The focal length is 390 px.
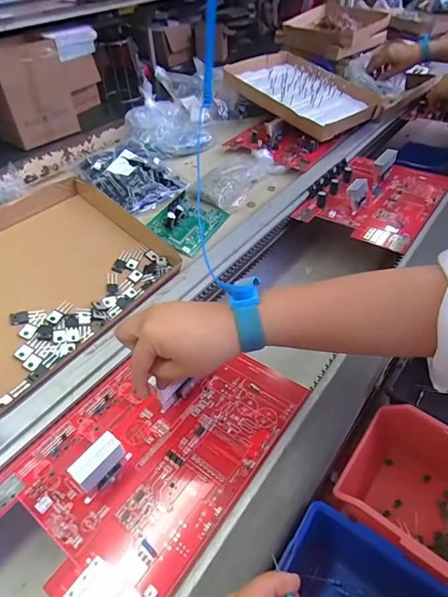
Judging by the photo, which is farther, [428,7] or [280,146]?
[428,7]

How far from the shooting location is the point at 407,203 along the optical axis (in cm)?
70.5

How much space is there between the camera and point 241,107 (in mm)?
1008

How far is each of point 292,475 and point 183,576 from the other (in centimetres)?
12.2

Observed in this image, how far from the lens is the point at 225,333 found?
30.8 cm

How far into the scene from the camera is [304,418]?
39.0 centimetres

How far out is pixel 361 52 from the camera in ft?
3.971

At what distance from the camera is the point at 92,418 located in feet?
1.365

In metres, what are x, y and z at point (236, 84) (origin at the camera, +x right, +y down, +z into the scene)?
(0.029, -0.508, 0.927)

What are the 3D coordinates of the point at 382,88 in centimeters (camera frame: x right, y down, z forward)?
(42.4, -56.2, 104.9)

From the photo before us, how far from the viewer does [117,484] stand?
0.365 metres

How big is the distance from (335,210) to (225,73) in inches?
19.48

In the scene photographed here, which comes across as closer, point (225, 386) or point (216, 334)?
point (216, 334)

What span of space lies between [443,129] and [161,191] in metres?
0.775

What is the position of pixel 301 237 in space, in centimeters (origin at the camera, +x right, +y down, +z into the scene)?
(14.1, -11.1, 71.3)

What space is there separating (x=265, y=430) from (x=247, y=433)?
19 millimetres

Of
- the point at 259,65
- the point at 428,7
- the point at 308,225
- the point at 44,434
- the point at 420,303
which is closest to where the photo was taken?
the point at 420,303

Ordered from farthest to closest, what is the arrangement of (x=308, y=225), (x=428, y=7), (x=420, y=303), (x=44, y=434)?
(x=428, y=7) > (x=308, y=225) > (x=44, y=434) > (x=420, y=303)

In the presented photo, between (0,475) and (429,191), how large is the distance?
78.5cm

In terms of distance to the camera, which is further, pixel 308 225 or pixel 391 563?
pixel 308 225

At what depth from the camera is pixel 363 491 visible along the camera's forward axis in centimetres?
38.8

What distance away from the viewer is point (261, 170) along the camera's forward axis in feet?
2.597

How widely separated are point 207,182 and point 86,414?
0.475 meters
